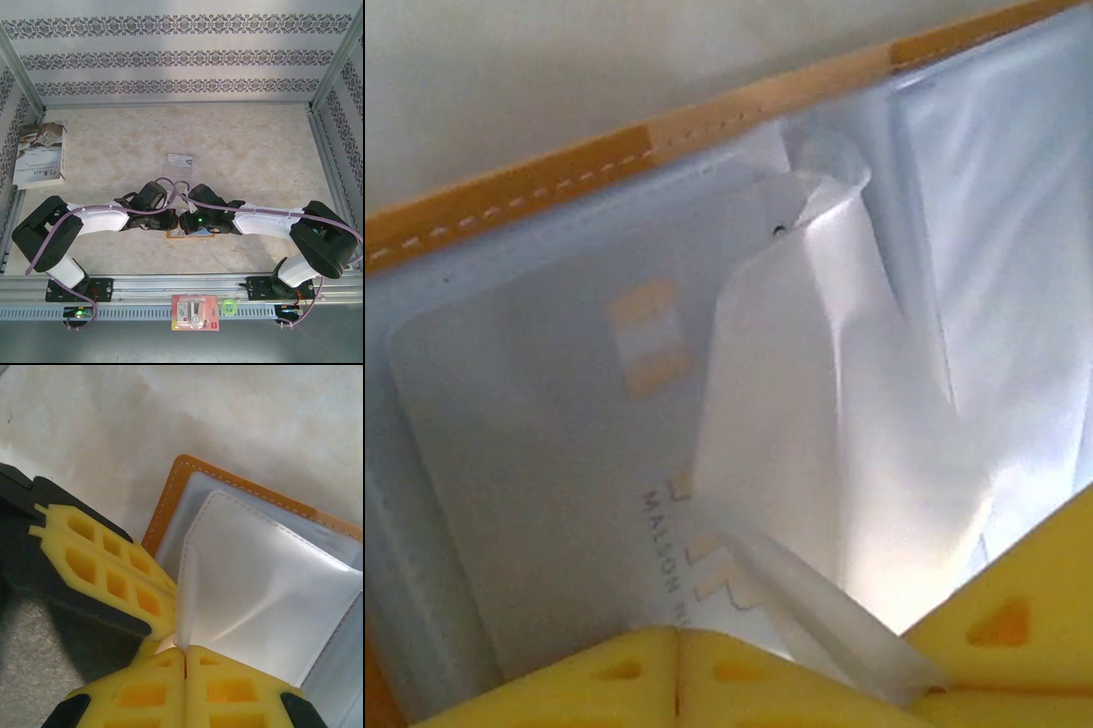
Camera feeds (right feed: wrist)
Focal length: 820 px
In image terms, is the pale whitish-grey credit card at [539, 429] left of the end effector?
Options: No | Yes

Yes

